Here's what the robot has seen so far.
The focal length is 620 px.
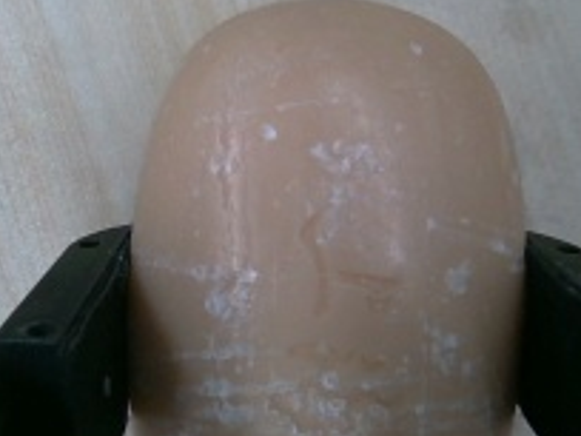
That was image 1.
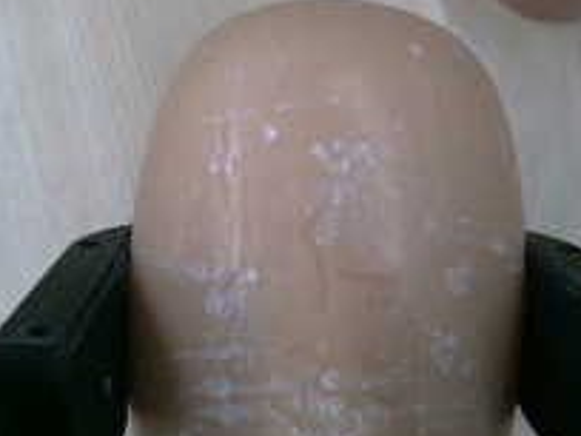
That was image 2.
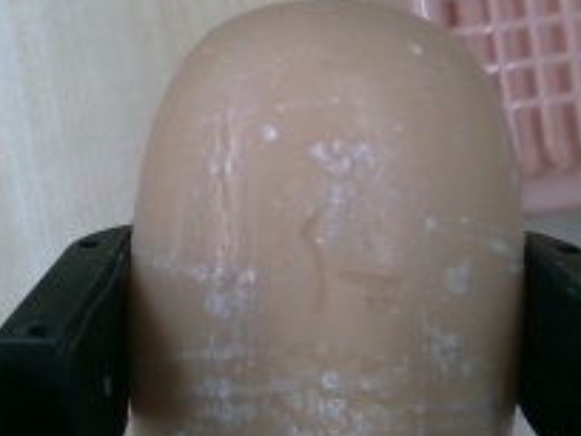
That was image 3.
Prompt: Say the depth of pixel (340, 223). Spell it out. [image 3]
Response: seventy-two millimetres

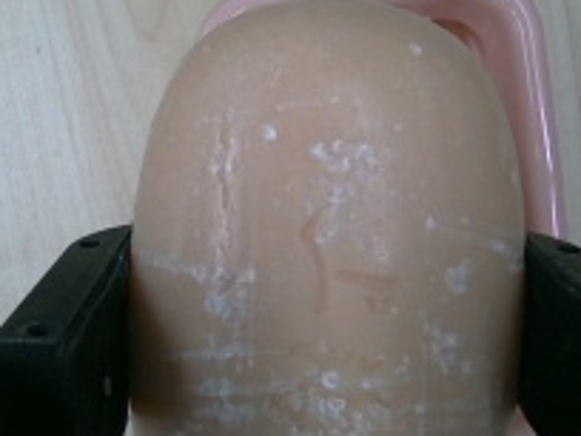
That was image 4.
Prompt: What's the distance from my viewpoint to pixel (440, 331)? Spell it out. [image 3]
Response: seventy-five millimetres

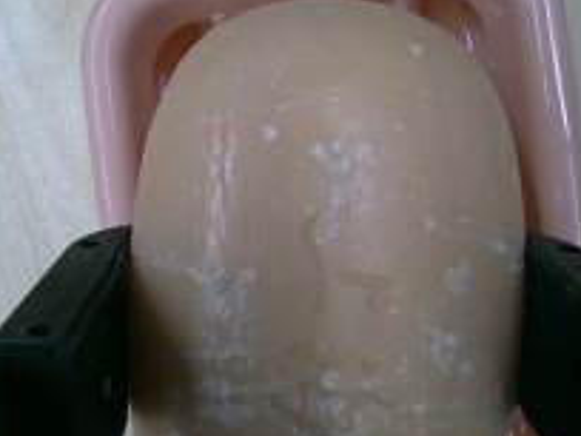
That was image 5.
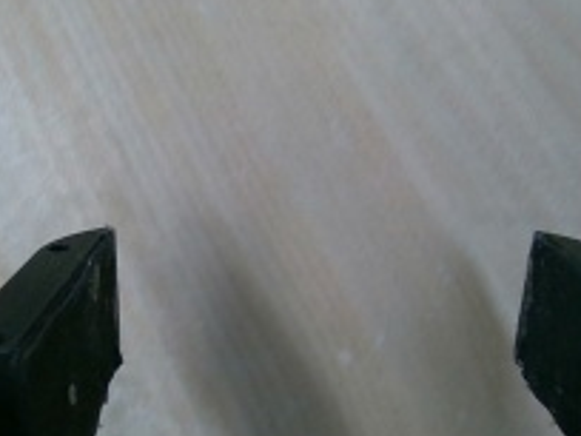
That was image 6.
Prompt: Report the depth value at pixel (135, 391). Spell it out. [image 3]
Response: eighty-three millimetres

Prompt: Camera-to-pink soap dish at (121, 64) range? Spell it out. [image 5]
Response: one hundred eight millimetres

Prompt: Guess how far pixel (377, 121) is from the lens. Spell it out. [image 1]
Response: seventy-four millimetres

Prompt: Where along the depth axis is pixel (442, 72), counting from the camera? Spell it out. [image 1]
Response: seventy-nine millimetres

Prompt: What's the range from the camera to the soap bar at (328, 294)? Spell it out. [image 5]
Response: seventy-two millimetres

